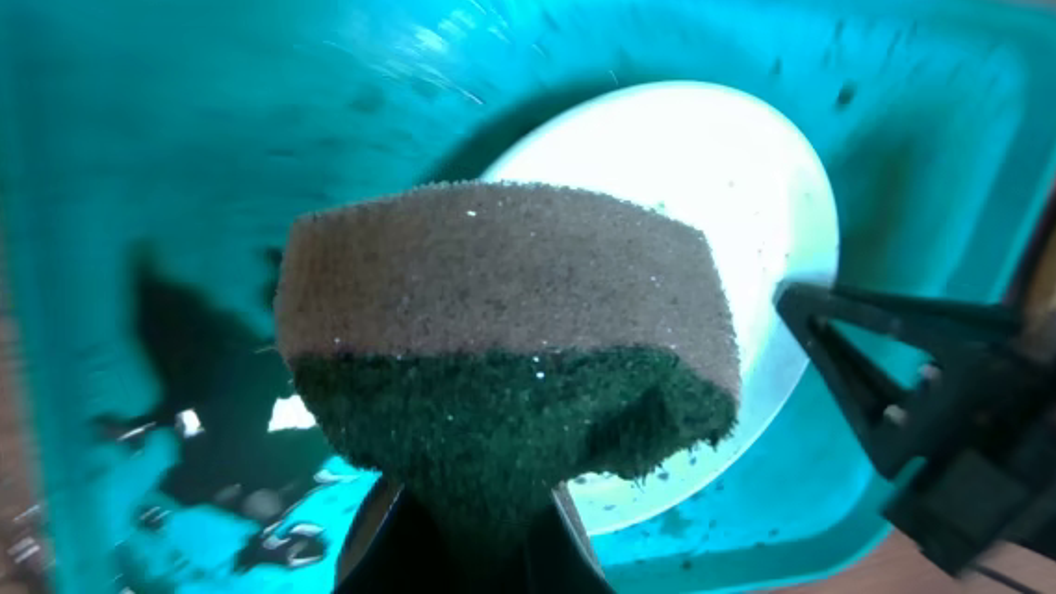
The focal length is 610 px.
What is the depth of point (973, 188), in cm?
27.3
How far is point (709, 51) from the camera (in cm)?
21.6
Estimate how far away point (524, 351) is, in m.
0.060
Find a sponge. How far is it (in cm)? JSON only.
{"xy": [505, 336], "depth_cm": 6.1}
